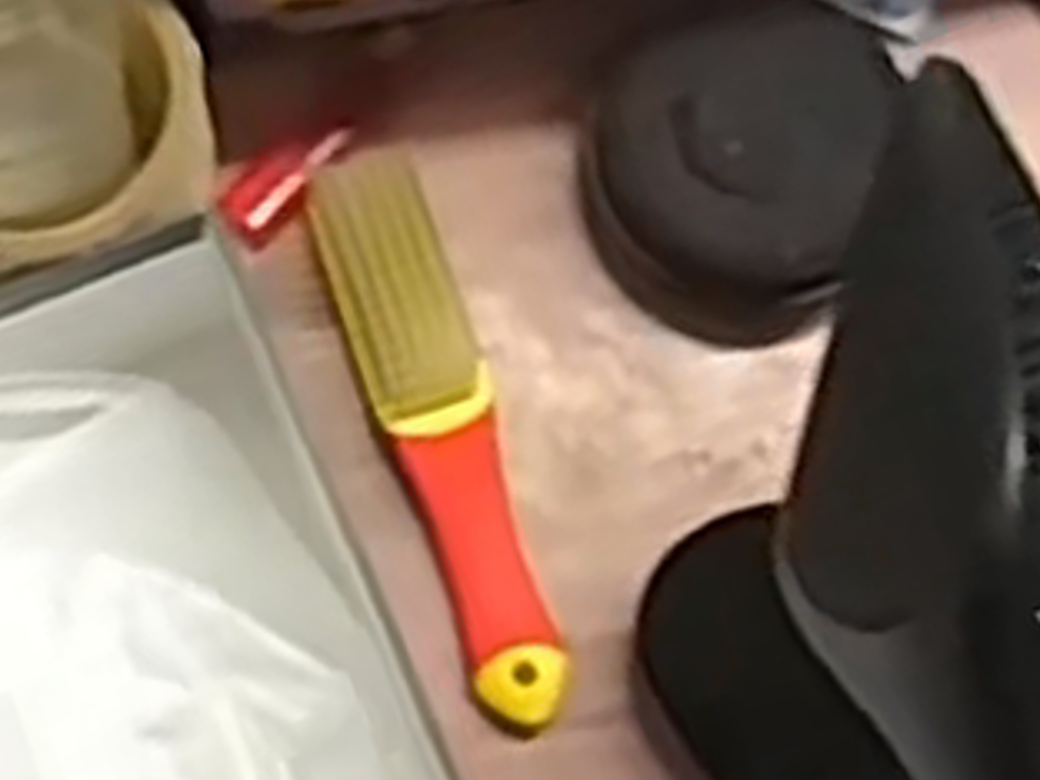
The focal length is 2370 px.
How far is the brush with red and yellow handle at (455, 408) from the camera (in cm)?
65.1
